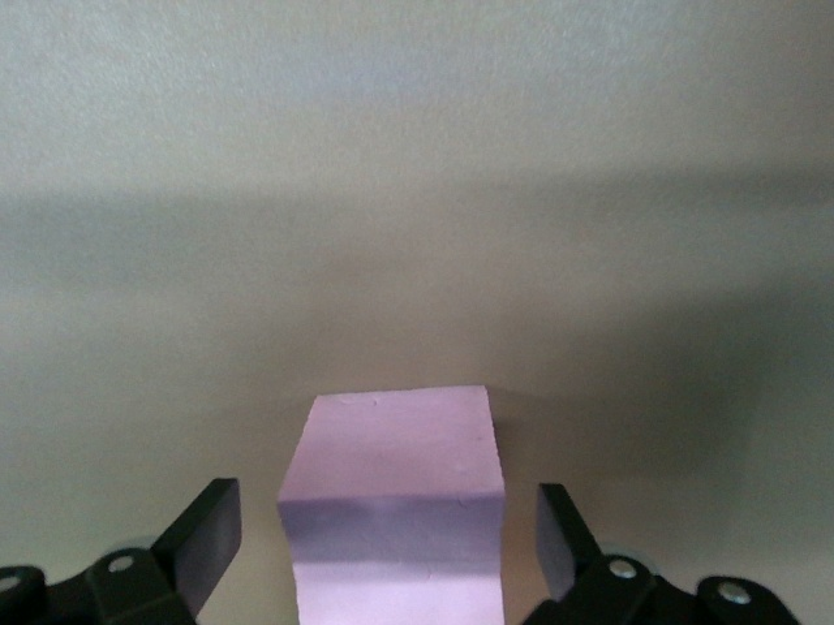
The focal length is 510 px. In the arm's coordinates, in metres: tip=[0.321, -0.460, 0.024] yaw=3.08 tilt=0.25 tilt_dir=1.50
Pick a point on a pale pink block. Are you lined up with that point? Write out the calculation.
Pale pink block: pixel (391, 508)
Where the gripper would land: (389, 508)
Gap right in the image ~ 0.003 m
Gap up in the image ~ 0.019 m
Image right, in the arm's axes = (cos(yaw), sin(yaw)) = (cos(3.08), sin(3.08)) = (-0.998, 0.062)
Image up, in the arm's axes = (-sin(yaw), cos(yaw)) = (-0.062, -0.998)
Move = gap right * image right + gap up * image up = 0.003 * (-0.998, 0.062) + 0.019 * (-0.062, -0.998) = (-0.004, -0.019) m
New position = tip + move = (0.321, -0.460) + (-0.004, -0.019) = (0.317, -0.479) m
Length of the move = sqrt((-0.004)**2 + (-0.019)**2) = 0.019 m
Lined up (within 0.02 m)? 0.019 < 0.02, so yes
